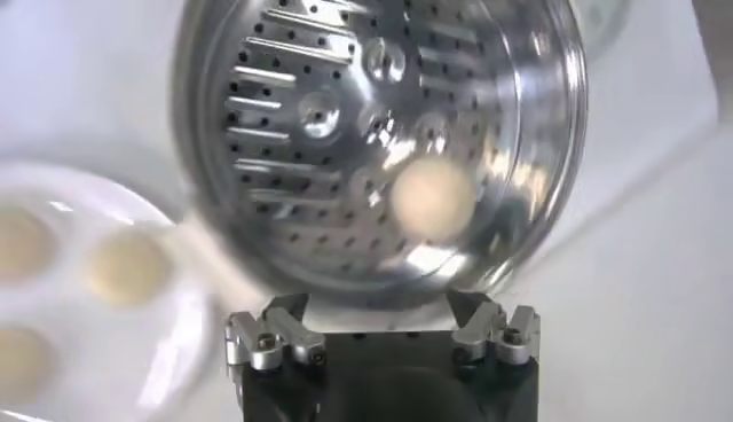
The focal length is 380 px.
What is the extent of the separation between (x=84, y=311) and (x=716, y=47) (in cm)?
95.2

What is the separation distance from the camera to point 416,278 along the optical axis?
1.075 feet

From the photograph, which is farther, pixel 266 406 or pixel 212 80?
pixel 212 80

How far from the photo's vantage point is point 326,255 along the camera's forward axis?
330mm

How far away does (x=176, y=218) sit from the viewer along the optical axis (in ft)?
1.416

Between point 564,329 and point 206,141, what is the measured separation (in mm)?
574

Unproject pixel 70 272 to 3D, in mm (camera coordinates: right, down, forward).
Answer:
(-328, 59, 409)

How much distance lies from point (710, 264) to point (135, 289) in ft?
2.905

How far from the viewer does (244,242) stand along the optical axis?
267mm

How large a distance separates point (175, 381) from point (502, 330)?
1.399ft

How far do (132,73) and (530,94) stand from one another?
40.3 centimetres

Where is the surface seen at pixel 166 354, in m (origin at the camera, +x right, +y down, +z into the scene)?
(-0.241, 0.162, 0.445)

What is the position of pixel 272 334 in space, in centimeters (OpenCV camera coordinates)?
(-4.0, 4.8, 15.5)

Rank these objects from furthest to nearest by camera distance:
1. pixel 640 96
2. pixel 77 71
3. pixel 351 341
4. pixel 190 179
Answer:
pixel 640 96, pixel 77 71, pixel 190 179, pixel 351 341

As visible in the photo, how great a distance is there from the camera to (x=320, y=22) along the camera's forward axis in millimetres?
301

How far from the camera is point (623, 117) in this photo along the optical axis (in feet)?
1.825

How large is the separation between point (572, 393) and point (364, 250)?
1.649 ft

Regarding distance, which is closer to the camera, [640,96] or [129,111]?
[129,111]

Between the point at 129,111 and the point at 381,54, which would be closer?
the point at 381,54

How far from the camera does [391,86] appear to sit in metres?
0.321

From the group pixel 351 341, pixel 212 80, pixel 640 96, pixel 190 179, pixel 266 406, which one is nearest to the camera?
pixel 266 406

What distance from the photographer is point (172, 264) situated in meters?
0.426

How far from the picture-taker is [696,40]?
1.876ft
